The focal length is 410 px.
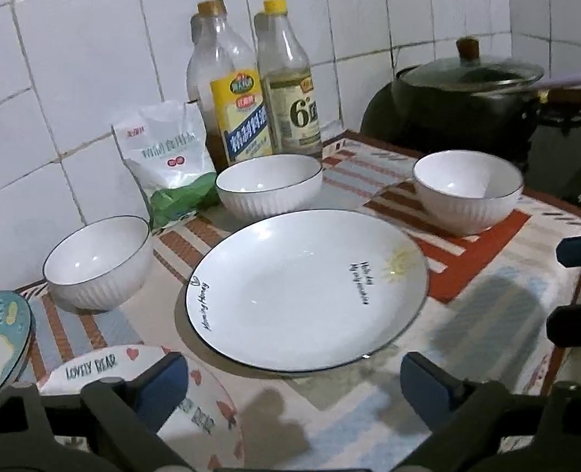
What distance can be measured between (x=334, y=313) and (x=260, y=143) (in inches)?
11.15

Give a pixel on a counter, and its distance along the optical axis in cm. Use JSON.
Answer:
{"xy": [341, 418], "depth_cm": 24.8}

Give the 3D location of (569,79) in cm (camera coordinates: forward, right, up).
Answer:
(44.2, 39.0, 22.7)

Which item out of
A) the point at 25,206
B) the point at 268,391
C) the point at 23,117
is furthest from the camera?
the point at 25,206

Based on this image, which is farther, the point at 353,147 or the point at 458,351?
the point at 353,147

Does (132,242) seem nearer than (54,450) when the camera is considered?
No

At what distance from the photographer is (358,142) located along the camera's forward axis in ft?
2.133

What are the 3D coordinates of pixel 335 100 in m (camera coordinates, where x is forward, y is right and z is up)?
(0.666, 0.077, 0.232)

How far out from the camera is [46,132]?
1.321 ft

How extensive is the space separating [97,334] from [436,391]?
33.2cm

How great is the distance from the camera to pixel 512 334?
0.918 ft

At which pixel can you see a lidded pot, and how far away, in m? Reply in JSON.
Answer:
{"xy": [467, 90], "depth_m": 0.516}

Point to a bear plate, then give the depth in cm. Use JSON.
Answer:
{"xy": [199, 412], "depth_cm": 24.8}

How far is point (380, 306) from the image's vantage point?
322 millimetres

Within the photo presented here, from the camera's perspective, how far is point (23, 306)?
1.164ft

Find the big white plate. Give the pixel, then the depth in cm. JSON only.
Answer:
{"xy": [308, 289], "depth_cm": 35.5}

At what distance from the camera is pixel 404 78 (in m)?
0.607

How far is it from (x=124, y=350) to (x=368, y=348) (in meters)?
0.182

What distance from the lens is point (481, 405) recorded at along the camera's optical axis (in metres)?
0.081

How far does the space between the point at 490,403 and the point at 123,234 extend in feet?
1.334

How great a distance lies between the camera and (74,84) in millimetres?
404
